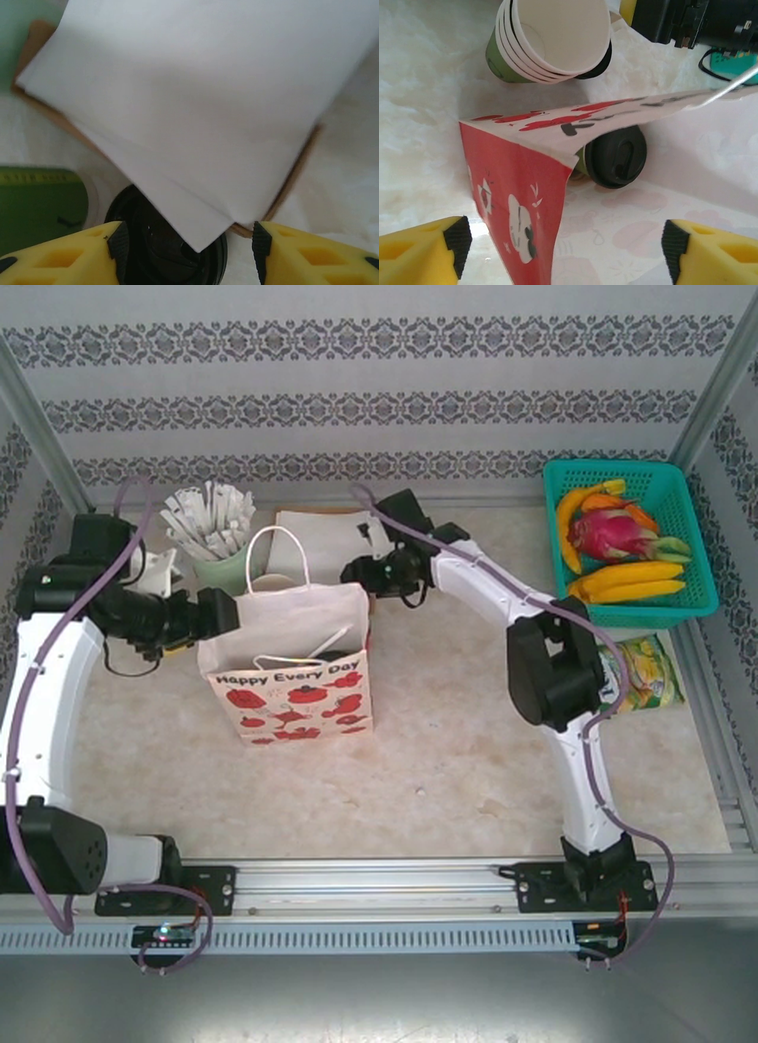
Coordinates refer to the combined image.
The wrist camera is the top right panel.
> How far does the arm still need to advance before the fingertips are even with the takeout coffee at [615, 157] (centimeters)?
About 16.3 cm.
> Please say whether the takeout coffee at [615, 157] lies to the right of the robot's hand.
yes
